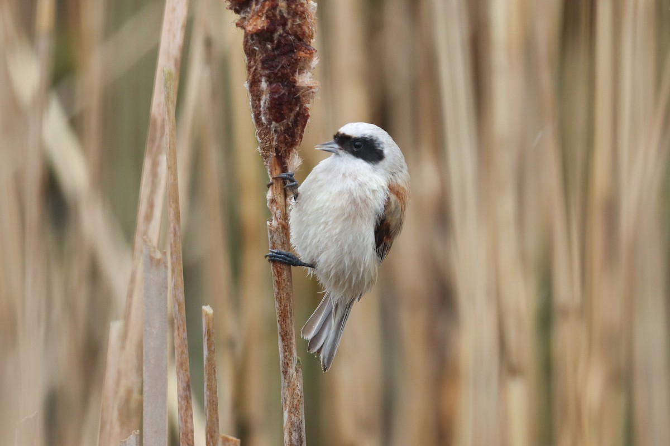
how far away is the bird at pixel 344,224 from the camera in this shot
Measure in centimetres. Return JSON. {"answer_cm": 36.2}
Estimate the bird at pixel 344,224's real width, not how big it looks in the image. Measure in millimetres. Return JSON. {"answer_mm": 44}
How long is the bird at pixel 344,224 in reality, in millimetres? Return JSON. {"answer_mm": 100}
